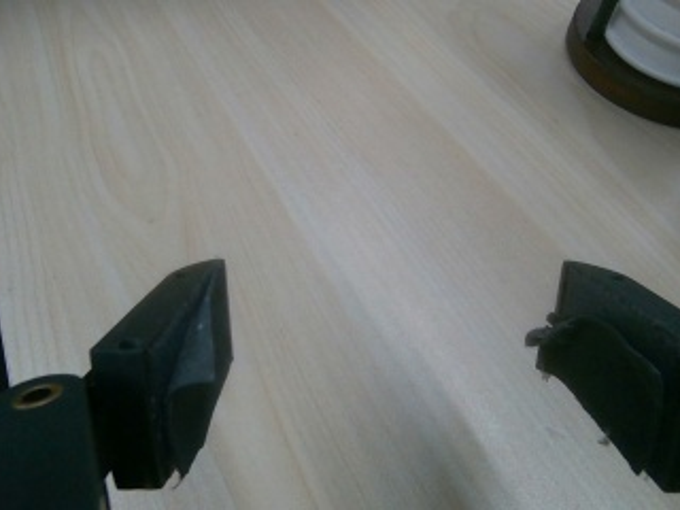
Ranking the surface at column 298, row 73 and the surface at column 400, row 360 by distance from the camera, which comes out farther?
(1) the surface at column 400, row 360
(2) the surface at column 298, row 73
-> 2
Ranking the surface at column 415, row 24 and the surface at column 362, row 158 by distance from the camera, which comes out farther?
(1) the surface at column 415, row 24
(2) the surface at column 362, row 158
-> 1
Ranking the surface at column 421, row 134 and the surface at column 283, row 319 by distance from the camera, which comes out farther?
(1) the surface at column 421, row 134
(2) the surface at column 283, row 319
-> 1
